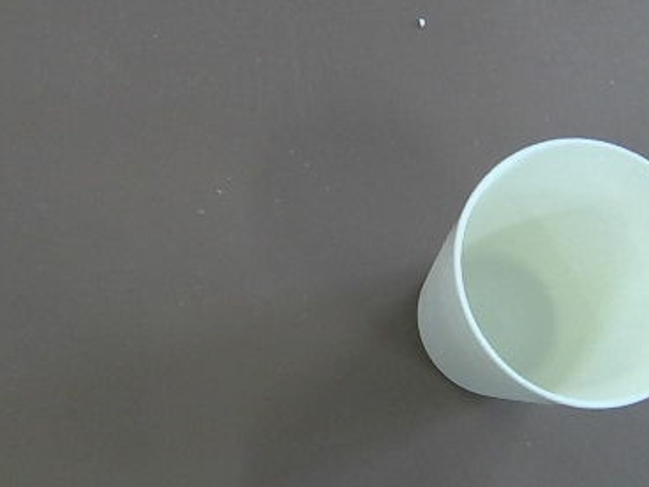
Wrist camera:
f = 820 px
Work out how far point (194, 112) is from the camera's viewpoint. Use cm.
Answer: 31.4 centimeters
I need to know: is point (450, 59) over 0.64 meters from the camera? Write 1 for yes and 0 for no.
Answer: 0
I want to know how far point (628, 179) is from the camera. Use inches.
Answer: 9.8 inches
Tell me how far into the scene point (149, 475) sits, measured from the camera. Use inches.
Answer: 10.9 inches
